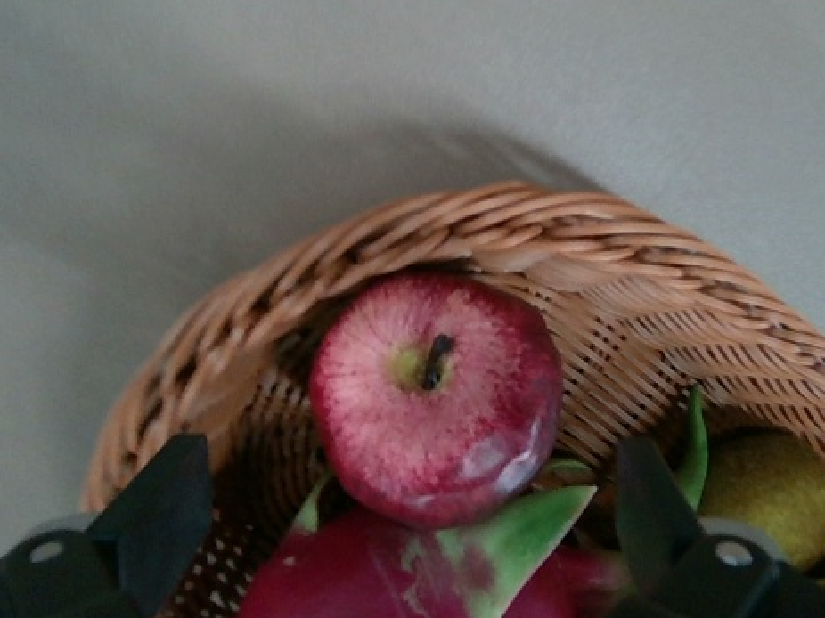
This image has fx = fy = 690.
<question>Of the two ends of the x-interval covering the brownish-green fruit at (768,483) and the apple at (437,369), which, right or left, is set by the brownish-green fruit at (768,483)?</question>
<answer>Right</answer>
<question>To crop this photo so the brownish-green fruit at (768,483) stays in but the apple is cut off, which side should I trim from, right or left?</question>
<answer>Left</answer>
